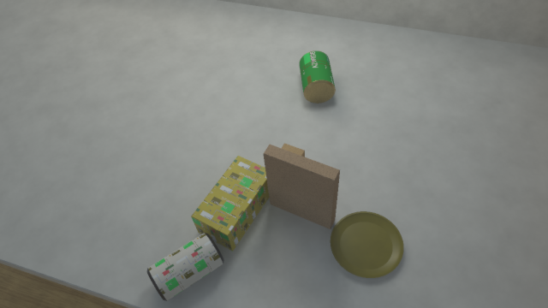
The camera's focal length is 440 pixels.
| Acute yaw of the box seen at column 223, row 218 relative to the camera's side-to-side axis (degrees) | 60° |
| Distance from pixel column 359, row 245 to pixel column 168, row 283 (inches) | 13.7 in |
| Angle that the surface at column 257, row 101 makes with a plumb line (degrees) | 90° |
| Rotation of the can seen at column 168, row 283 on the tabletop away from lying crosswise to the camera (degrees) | 35° |
